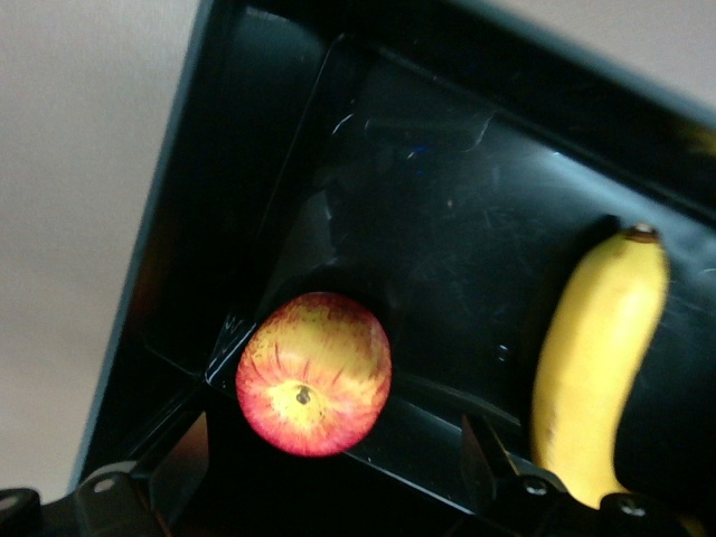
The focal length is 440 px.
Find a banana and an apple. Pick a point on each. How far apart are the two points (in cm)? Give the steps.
Banana: pixel (605, 321), depth ≈ 18.6 cm
Apple: pixel (314, 371), depth ≈ 18.4 cm
Offset in the image plane ≈ 12.7 cm
Depth offset = 18.6 - 18.4 = 0.2 cm
Straight-line distance = √(offset in the image plane² + depth offset²) = √(12.7² + 0.2²) = 12.7 cm
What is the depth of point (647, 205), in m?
0.208
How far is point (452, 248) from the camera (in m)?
0.229
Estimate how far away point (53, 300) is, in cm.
28.3
